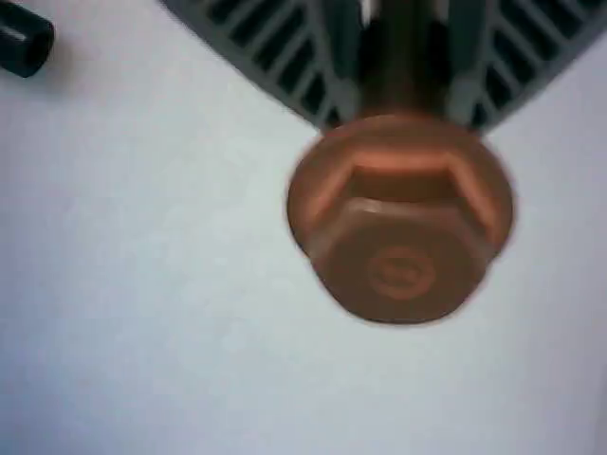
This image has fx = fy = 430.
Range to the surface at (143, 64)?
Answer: Depth: 10.9in.
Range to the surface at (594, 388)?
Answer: Depth: 11.1in.
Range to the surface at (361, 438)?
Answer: Depth: 11.2in.
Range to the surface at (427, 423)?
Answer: Depth: 11.2in.
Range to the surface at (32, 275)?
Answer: Depth: 11.1in.
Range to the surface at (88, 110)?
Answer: Depth: 10.9in.
